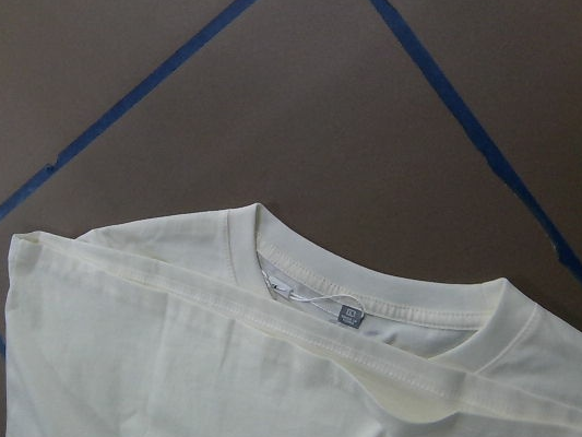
the surface at (126, 168) compared to the surface at (428, 149), nearer:
the surface at (428, 149)
the surface at (216, 201) distance from viewpoint:
355 millimeters
the surface at (476, 255) camera distance:
315 millimeters
distance from camera to the surface at (116, 190):
374 millimeters
depth reading for the surface at (156, 116):
365 millimeters
depth of the surface at (297, 304):
342 millimeters
dist the surface at (216, 201) to the surface at (116, 190):
81 millimeters
